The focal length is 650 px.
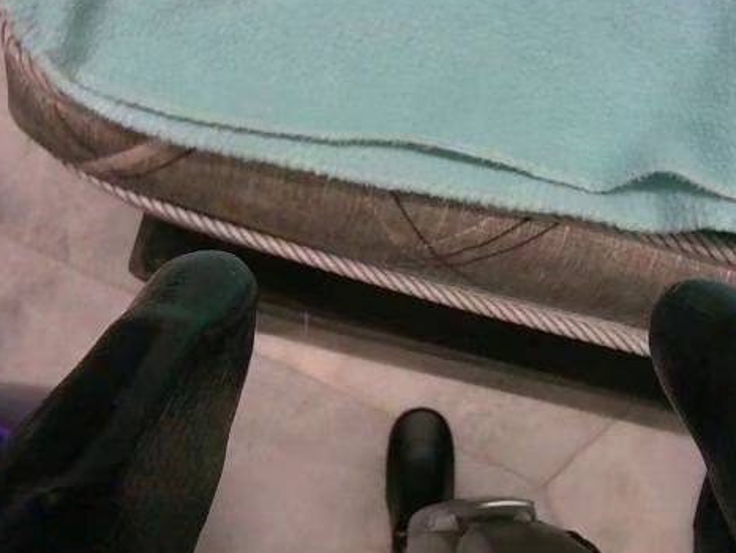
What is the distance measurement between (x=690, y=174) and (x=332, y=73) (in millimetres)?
139

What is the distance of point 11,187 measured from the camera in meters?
0.70

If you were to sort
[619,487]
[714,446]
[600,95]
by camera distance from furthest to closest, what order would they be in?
[619,487] → [600,95] → [714,446]

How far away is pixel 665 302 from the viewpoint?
98 mm

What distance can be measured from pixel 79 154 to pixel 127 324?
0.756 feet

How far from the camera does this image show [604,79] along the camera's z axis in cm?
23.3

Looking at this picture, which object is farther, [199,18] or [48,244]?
[48,244]

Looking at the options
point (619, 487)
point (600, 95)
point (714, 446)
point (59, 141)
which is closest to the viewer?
point (714, 446)

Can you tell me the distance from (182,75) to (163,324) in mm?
190

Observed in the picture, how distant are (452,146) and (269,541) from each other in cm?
55.3

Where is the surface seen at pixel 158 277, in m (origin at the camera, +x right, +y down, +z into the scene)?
(-0.030, 0.000, 0.093)

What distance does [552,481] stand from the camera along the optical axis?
65.0 centimetres

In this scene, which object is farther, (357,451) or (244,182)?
(357,451)

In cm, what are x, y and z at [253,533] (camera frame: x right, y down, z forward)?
(-11.6, 26.3, 66.5)

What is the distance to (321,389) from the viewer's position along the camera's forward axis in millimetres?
668

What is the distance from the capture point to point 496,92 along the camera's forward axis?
235 millimetres

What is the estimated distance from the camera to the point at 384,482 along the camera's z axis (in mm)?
660

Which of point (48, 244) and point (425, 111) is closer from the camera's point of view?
point (425, 111)

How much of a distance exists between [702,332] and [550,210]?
0.15 m

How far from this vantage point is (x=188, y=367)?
0.07m

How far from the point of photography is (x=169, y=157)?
262 millimetres

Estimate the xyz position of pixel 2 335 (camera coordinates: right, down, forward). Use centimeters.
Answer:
(-38.2, 6.2, 69.3)

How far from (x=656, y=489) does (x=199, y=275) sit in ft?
2.22
